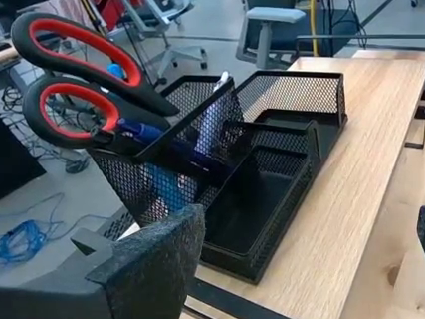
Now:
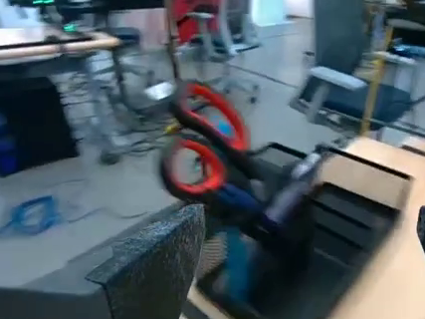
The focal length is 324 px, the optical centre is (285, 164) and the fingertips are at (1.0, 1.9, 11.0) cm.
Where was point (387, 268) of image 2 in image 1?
[338, 170]
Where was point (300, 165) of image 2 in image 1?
[214, 88]
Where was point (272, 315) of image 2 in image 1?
[231, 244]
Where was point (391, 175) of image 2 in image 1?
[324, 80]
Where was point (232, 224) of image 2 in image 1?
[144, 161]
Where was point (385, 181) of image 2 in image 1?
[320, 88]
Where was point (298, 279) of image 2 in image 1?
[251, 205]
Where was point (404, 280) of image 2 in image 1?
[356, 175]
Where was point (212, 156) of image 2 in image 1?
[97, 96]
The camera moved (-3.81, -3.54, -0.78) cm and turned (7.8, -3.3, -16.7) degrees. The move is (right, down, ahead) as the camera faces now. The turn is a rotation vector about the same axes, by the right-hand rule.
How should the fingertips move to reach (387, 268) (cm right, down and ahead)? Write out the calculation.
In image 1: (338, 170)
Lens distortion: small
With the camera's turn undone = (338, 170) rotated by (-7.8, 3.3, 16.7) degrees = (348, 232)
Shift in x = 348 - 387 = -39 px
Pixels from centre = 348 - 285 = 63 px
Depth = (focal length * move right - pixels from centre * move ahead) / shift = (324 * (-3.81) - 63 * (-0.78)) / (-39) = (-1234.44 - (-49.14)) / (-39) = -1185.3 / (-39) = 30.4 cm
Right of the camera ≈ 9.7 cm
Down from the camera ≈ 9.8 cm
From the fingertips = (right, down, depth) - fingertips = (9.7, 9.8, 30.4) - (1.0, 1.9, 11.0) = (8.7, 7.9, 19.4) cm
Would closing now pinch that exact spot? no
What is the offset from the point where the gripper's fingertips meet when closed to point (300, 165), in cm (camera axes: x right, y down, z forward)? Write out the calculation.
In image 1: (214, 88)
Lens distortion: small
With the camera's turn undone = (214, 88) rotated by (-7.8, 3.3, 16.7) degrees = (252, 119)
Shift in x = 252 - 300 = -48 px
Pixels from centre = 252 - 285 = -33 px
Depth = (focal length * move right - pixels from centre * move ahead) / shift = (324 * (-3.81) - (-33) * (-0.78)) / (-48) = (-1234.44 - 25.74) / (-48) = -1260.18 / (-48) = 26.3 cm
Right of the camera = (x - centre x) * depth / focal length = (300 - 285) * 26.3 / 324 = 1.2 cm
Down from the camera = (y - centre y) * depth / focal length = (165 - 164) * 26.3 / 324 = 0.1 cm
From the fingertips = (right, down, depth) - fingertips = (1.2, 0.1, 26.3) - (1.0, 1.9, 11.0) = (0.2, -1.8, 15.3) cm
Would closing now pinch that exact spot? no
